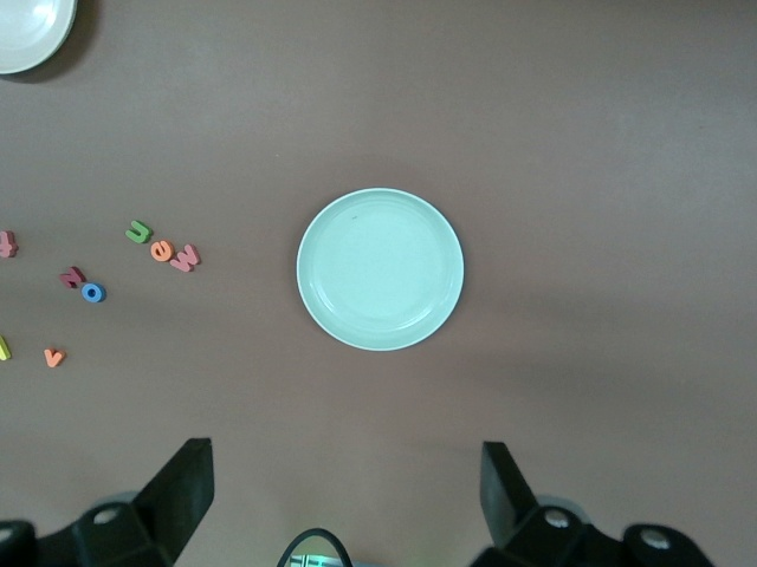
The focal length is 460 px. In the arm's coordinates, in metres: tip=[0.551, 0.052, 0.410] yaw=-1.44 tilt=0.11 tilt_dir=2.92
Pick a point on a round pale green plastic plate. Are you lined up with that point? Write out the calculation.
Round pale green plastic plate: pixel (380, 259)
Spot straight below the gripper: (382, 261)
Offset right in the image ≈ -0.002 m
Offset up in the image ≈ 0.002 m
Image right, in the arm's axes = (cos(yaw), sin(yaw)) = (cos(-1.44), sin(-1.44)) = (0.130, -0.991)
Image up, in the arm's axes = (-sin(yaw), cos(yaw)) = (0.991, 0.130)
Move = offset right × image right + offset up × image up = -0.002 × (0.130, -0.991) + 0.002 × (0.991, 0.130) = (0.002, 0.002) m
New position = tip + move = (0.551, 0.052) + (0.002, 0.002) = (0.553, 0.054) m
Distance to move = √(0.002² + 0.002²) = 0.003 m
Lined up (within 0.02 m)? 0.003 < 0.02, so yes
